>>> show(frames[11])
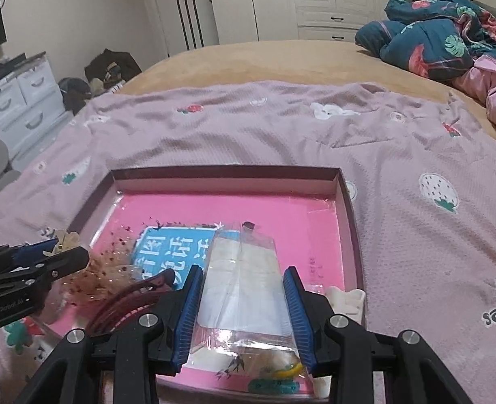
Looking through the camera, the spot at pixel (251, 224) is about 10.5 inches away.
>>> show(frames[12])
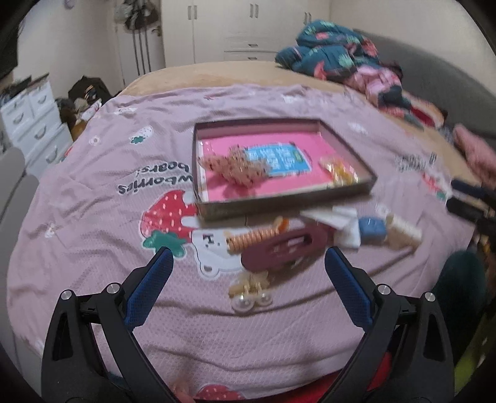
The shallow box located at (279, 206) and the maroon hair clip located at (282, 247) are 2.9 inches apart.
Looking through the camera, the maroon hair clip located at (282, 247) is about 7.7 inches away.
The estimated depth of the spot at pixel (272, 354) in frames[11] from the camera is 6.5 inches.
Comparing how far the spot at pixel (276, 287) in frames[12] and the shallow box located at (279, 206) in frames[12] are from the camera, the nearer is the spot at pixel (276, 287) in frames[12].
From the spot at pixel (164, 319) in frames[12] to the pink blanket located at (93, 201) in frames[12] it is 9.4 inches.
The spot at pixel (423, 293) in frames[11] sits 6.8 inches from the camera.
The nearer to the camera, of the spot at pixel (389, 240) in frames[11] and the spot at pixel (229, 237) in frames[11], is the spot at pixel (229, 237) in frames[11].
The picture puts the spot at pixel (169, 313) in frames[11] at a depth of 3.1 inches.
